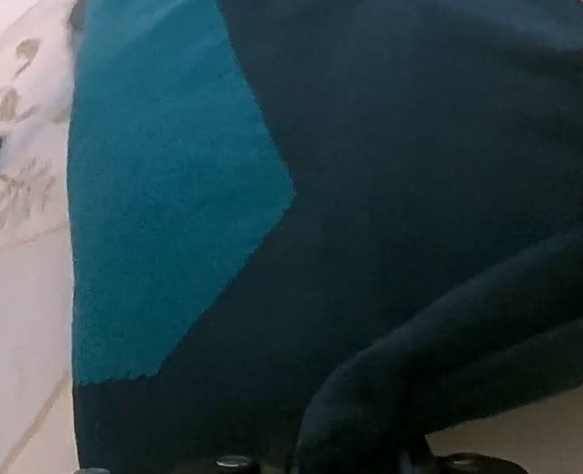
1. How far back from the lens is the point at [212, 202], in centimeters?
21.0 cm
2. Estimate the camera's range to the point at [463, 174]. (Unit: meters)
0.183 m
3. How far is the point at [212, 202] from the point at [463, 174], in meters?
0.081 m
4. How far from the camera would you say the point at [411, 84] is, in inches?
8.6 in
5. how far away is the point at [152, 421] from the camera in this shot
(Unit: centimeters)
16.0 cm
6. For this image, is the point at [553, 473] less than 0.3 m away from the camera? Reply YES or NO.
YES
